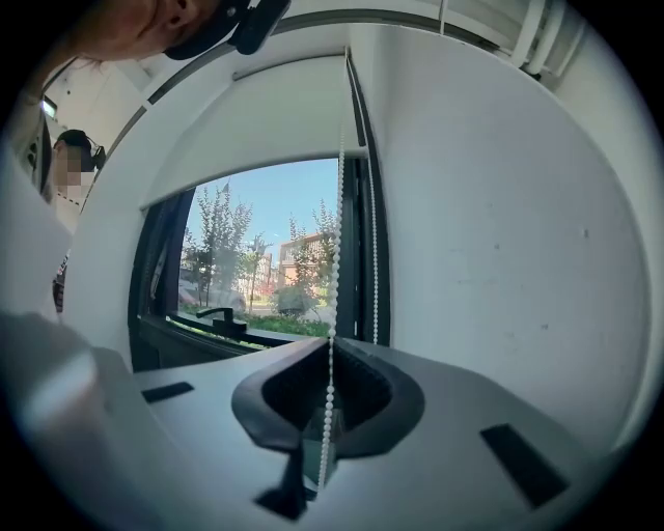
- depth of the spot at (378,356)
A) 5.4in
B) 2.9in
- B
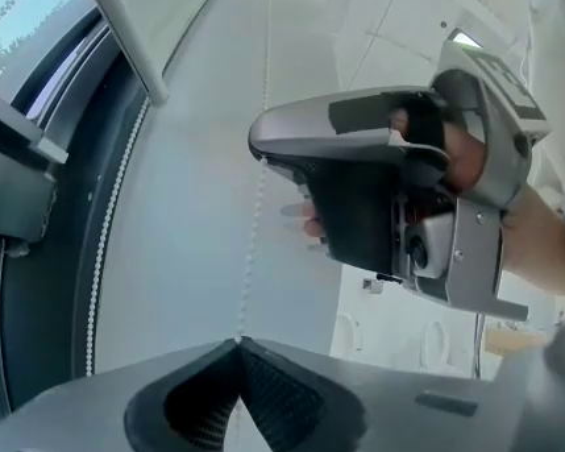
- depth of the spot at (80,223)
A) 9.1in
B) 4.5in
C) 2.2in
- B
